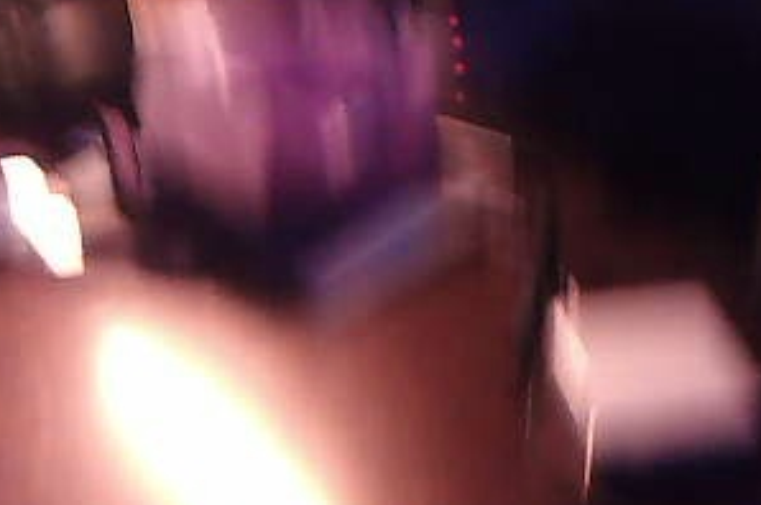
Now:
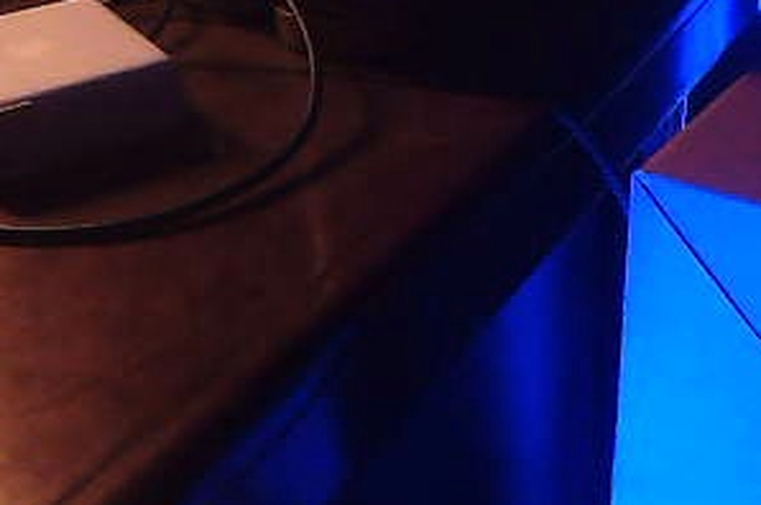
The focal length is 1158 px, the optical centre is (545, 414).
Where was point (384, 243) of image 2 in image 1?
out of view
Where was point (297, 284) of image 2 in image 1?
out of view
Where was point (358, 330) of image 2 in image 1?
out of view
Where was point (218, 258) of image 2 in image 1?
out of view
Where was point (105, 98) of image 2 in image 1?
[718, 429]
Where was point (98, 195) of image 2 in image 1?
out of view
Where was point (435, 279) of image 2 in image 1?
out of view
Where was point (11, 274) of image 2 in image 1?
out of view
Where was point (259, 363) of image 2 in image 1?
out of view
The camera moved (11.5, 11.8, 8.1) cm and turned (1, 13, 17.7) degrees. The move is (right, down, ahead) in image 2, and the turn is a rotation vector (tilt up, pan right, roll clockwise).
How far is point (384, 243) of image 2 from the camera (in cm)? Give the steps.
Match in image 1: out of view, so can't triangulate
Depth by eye ≈ 37.0 cm
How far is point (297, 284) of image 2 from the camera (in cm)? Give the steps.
Match in image 1: out of view, so can't triangulate
Depth by eye ≈ 35.1 cm
